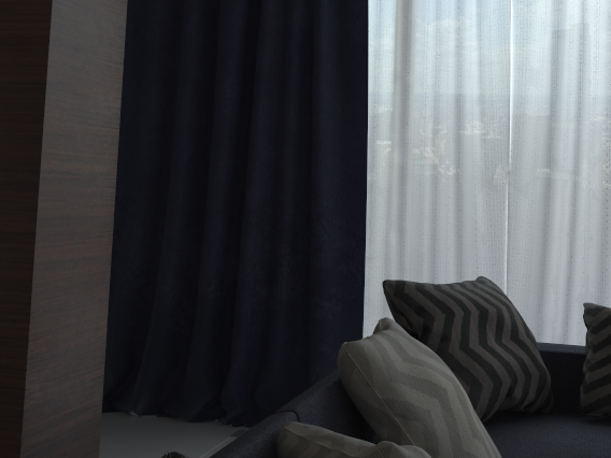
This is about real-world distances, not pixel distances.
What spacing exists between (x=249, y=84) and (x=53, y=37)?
1671 millimetres

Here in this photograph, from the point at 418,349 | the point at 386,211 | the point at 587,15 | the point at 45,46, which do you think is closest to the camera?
the point at 418,349

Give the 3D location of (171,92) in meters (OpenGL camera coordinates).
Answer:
(-0.62, 0.63, -4.35)

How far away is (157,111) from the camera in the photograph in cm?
434

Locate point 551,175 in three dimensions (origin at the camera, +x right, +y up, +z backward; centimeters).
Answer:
(101, 22, -388)

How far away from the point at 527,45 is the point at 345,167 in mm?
934

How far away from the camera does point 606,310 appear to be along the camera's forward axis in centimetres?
327

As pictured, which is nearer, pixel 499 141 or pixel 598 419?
pixel 598 419

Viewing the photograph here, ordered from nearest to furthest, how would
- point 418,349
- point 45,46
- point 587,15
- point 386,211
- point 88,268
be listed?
point 418,349, point 45,46, point 88,268, point 587,15, point 386,211

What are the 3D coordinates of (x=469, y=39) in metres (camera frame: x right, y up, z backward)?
(0.71, 0.82, -4.03)

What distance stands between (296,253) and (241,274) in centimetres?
26

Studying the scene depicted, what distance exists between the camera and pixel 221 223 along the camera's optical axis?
4.24 m

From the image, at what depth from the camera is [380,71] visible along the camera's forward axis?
411 cm

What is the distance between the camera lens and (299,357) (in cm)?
425

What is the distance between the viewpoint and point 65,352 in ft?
9.46

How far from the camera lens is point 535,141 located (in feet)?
13.1

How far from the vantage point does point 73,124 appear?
282 centimetres

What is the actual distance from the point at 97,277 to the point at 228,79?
1447 mm

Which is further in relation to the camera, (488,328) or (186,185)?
(186,185)

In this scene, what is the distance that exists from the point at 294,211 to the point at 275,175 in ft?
0.57

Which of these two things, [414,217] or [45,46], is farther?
[414,217]

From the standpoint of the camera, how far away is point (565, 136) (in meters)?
3.95

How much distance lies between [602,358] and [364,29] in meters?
1.73
